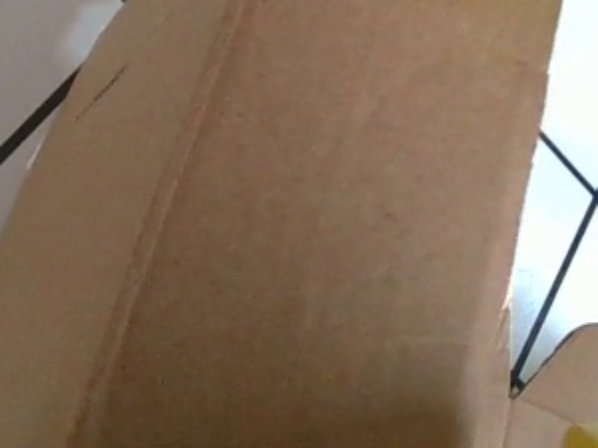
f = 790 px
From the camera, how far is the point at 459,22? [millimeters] 108 millimeters
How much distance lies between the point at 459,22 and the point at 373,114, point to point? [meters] 0.022 meters
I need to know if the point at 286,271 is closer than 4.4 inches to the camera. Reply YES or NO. YES
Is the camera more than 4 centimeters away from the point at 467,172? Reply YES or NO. YES
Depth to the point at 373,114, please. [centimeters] 9.7 centimeters
